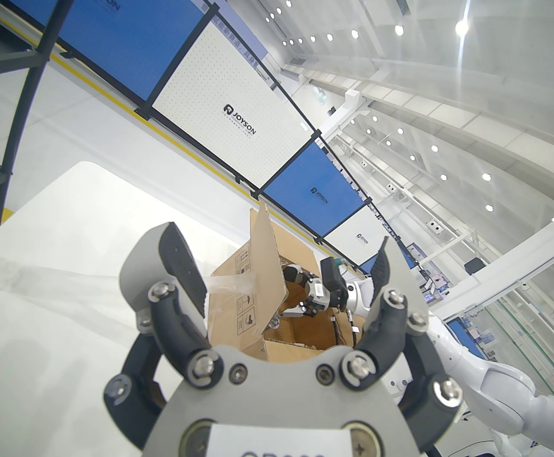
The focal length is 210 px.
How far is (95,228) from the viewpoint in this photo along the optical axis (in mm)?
398

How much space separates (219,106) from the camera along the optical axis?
6.759ft

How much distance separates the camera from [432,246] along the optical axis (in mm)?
6088

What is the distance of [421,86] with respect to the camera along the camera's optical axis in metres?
5.18

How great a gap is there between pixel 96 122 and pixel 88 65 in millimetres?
779

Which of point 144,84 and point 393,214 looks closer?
point 144,84

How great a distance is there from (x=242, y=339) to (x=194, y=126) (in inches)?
92.38

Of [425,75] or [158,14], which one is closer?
[158,14]

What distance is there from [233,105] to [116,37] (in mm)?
1087

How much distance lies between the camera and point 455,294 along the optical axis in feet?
16.71

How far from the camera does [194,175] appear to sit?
6.560 ft

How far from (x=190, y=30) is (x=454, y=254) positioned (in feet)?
24.17

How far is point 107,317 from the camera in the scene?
32.5 cm

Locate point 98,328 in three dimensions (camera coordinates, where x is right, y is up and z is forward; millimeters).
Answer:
(-289, -157, 307)

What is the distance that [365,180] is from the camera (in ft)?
22.49

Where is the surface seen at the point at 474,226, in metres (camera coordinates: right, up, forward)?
(5.598, 0.070, 5.735)

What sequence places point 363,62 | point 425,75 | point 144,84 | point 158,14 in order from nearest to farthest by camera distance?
point 158,14 → point 144,84 → point 425,75 → point 363,62
